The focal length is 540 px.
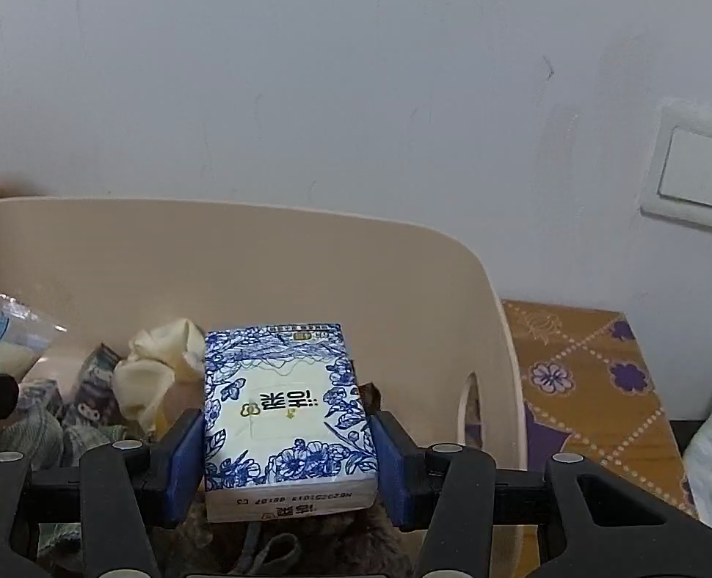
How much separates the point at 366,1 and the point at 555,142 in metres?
0.159

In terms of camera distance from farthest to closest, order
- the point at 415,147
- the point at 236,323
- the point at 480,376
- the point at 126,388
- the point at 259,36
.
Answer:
the point at 415,147
the point at 259,36
the point at 236,323
the point at 126,388
the point at 480,376

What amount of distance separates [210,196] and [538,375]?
27.1 cm

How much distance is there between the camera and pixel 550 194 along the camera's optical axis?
37.9 cm

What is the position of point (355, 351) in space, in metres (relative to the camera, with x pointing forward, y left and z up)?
(0.299, 0.000, -0.034)

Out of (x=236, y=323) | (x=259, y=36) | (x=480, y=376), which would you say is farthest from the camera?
(x=259, y=36)

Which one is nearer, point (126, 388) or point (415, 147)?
point (126, 388)

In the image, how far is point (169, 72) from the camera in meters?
0.355

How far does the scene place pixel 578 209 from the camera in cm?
38.2

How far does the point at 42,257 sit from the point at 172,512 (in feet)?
0.850

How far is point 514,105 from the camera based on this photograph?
0.348m

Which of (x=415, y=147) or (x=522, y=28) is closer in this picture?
(x=522, y=28)

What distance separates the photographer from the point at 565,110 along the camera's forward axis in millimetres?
345

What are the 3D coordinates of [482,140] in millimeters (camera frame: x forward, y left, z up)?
(364, -89, 101)

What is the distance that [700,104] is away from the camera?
326mm

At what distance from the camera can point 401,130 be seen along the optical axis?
366 millimetres

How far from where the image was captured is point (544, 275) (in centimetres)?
41.5

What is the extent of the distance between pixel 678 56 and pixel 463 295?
0.252m

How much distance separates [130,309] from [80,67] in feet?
0.662

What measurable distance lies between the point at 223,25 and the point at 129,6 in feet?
0.238

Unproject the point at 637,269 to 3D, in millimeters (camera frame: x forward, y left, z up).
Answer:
(402, -227, 16)

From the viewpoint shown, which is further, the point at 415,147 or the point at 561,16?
the point at 415,147

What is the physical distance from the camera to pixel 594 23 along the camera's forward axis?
0.310 m
